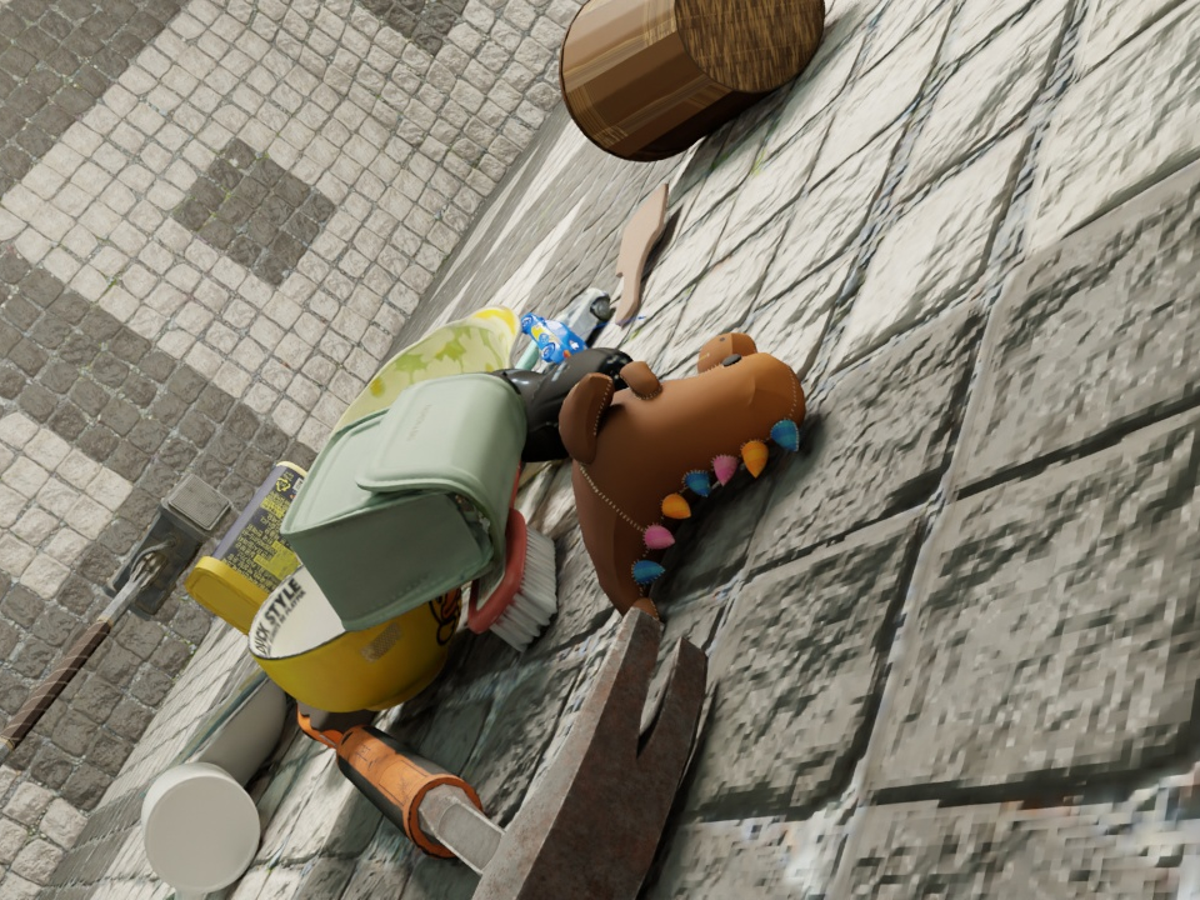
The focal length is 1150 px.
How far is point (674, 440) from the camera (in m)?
0.36
